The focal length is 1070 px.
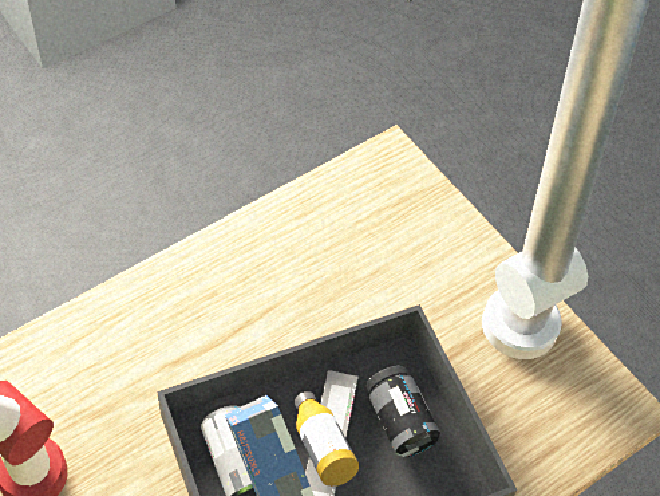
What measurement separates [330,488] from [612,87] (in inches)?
25.02

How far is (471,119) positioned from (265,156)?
1.896ft

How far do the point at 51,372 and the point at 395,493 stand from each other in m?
0.525

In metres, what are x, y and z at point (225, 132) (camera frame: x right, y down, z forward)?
(-0.280, -0.311, 2.870)

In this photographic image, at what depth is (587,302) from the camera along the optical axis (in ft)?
8.700

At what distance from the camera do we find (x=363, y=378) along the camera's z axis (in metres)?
1.580

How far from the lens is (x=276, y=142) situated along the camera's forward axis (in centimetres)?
286.1

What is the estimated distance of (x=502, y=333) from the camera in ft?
5.253

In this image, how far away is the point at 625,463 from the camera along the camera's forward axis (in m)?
2.428

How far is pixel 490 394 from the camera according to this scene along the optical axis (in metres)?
1.584

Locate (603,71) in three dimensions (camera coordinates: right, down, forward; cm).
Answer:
(29.7, -19.2, 118.2)

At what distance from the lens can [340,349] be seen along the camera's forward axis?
157.2 centimetres

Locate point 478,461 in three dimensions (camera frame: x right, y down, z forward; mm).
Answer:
(207, 298, 1513)

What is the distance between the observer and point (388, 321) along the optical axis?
1.559 meters

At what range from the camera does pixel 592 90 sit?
3.953 ft
